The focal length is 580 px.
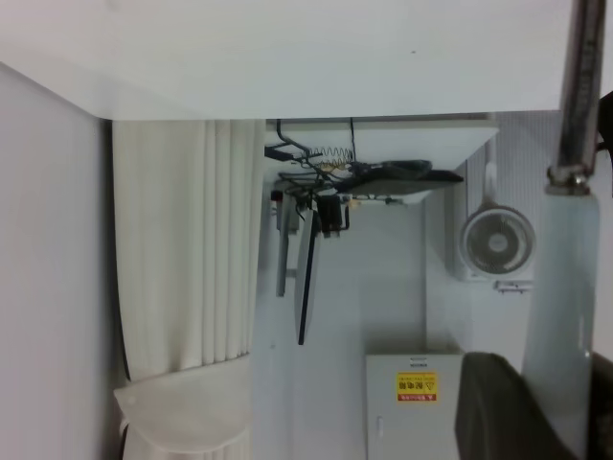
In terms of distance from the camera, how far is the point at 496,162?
209.5 cm

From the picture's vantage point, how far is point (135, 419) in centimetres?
69.2

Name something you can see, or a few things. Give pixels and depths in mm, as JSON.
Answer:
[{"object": "spoon", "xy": [564, 316], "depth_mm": 108}]

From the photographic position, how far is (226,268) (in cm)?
72.7

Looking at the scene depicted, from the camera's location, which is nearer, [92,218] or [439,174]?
[92,218]

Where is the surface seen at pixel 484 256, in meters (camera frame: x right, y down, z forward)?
(0.632, 0.073, 2.025)

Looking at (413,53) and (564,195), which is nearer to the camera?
(564,195)

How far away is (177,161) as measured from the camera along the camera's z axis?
0.70 m

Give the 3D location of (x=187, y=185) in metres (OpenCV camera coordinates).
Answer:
(-0.137, -0.060, 0.698)

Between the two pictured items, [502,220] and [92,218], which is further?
[502,220]

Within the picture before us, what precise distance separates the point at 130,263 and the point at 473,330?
1.83m

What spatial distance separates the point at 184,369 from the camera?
27.45 inches

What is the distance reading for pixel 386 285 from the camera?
2313mm

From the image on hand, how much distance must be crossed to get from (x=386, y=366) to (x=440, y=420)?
0.28 metres

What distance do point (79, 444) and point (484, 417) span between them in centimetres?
64.8

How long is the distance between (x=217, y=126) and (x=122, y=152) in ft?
0.39

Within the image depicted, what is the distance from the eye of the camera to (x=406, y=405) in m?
2.26

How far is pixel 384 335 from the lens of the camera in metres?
2.31
